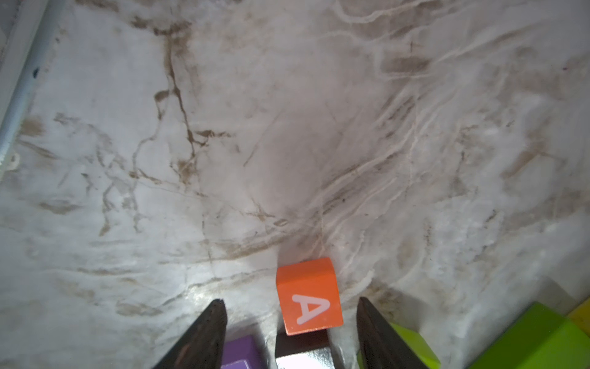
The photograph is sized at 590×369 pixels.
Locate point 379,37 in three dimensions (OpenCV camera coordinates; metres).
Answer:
(0.043, -0.070, 0.102)

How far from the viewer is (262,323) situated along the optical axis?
4.78 inches

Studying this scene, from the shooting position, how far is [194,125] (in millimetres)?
108

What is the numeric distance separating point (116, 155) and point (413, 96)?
158mm

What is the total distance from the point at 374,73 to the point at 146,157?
0.409ft

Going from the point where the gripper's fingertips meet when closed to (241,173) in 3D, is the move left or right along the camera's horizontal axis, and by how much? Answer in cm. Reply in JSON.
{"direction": "left", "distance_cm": 2.7}

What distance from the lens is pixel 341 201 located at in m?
0.112

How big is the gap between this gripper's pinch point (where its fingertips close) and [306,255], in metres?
0.028

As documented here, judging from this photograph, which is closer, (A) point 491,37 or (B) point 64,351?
(A) point 491,37

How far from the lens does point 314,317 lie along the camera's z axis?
0.341ft

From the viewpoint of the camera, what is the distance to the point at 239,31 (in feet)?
0.334

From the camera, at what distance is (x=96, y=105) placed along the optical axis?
10.7cm

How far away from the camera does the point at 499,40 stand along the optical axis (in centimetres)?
10.1

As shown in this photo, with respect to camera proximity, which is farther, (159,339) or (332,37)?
(159,339)

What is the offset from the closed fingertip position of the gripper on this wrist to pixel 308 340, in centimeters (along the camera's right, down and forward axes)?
(0.9, 2.7, 1.8)

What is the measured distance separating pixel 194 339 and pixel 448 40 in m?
0.163

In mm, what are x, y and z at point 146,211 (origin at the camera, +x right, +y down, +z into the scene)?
(-80, 11, 114)

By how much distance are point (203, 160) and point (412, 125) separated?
0.110 meters

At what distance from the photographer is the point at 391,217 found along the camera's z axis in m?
0.113

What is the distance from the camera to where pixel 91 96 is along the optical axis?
4.18 inches

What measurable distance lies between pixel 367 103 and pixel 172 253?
130mm

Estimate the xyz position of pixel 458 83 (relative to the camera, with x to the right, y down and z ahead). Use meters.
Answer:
(0.084, -0.051, 0.104)

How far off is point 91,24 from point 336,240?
16.1 centimetres

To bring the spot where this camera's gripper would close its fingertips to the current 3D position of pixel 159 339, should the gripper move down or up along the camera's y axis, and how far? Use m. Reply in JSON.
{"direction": "down", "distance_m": 0.033}
